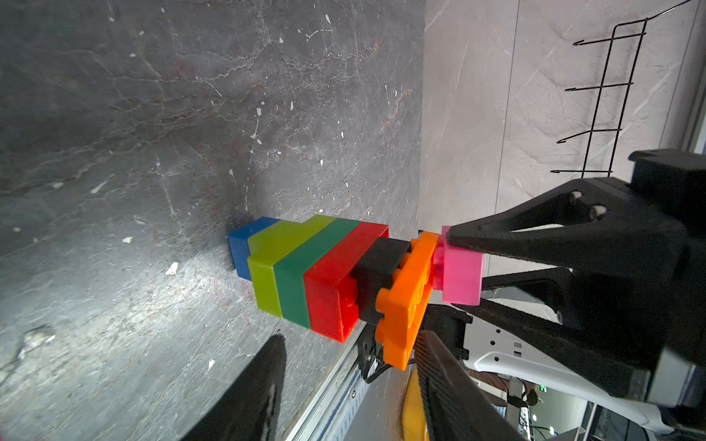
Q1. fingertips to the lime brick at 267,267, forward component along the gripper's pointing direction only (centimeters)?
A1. Approximately 3.8 cm.

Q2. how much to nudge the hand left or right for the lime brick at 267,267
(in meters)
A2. Estimate: 0.043 m left.

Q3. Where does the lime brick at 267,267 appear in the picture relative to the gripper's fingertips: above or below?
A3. The lime brick at 267,267 appears above the gripper's fingertips in the picture.

